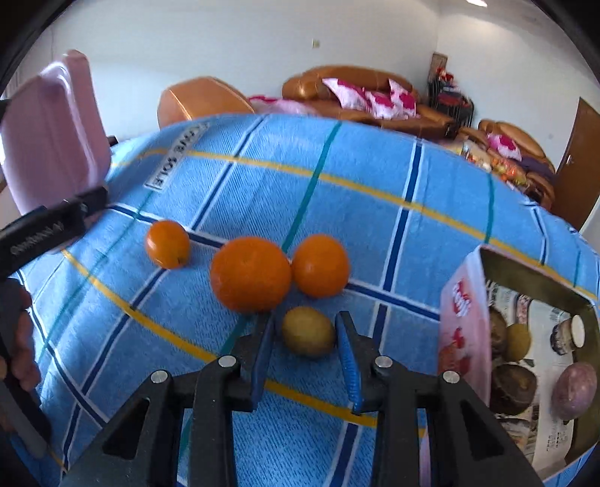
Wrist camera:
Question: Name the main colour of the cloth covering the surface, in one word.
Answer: Blue

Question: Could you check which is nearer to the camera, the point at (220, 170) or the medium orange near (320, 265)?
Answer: The medium orange near (320, 265)

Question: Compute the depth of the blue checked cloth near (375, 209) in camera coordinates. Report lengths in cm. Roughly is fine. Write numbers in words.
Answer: Seventeen centimetres

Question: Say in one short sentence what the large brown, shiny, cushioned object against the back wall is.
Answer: It is a sofa.

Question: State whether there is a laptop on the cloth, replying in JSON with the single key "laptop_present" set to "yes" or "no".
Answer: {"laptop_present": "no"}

